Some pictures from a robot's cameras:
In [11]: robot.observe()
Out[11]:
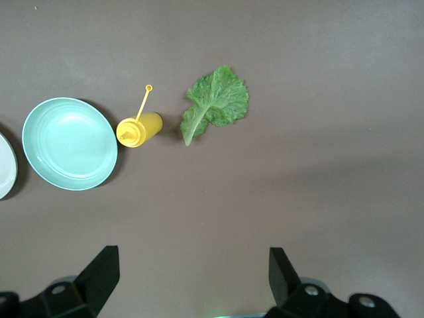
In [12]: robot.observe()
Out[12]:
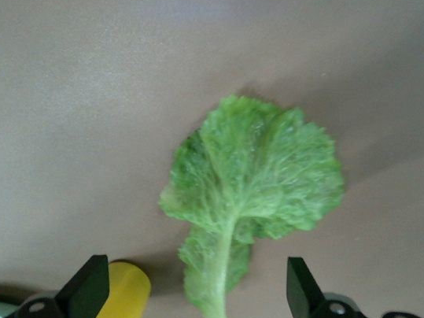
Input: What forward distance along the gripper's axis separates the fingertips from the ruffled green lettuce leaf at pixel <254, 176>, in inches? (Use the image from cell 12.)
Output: 1.5 inches.
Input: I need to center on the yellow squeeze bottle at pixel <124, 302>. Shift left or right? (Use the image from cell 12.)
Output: Left.
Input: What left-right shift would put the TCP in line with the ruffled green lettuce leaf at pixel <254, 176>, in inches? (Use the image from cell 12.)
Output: Right 1.3 inches.
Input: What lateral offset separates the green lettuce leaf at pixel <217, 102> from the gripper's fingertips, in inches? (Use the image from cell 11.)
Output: Right 0.8 inches.
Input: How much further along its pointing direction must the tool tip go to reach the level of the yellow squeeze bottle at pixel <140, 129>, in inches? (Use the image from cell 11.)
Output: 10.0 inches.
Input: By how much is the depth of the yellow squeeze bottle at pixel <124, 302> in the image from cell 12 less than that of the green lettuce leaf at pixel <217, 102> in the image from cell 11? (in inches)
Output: 11.2 inches.
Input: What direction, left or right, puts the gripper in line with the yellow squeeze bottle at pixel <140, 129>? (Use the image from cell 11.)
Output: Left.
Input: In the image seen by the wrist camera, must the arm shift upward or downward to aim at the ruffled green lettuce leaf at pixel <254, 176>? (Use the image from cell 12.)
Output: Up.
